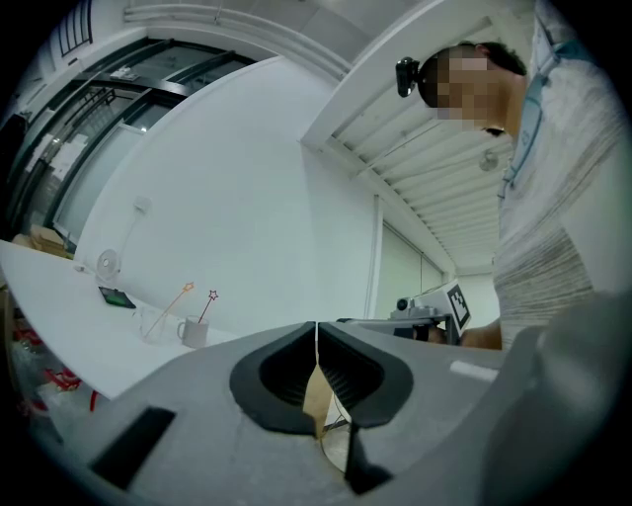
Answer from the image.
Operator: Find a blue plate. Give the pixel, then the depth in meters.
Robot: I'd need a view that shows the blue plate, and this one doesn't.
Operator: What's the straight distance from the mug near (195, 334) over to the spot at (299, 161) in meters?
Robot: About 1.42 m.
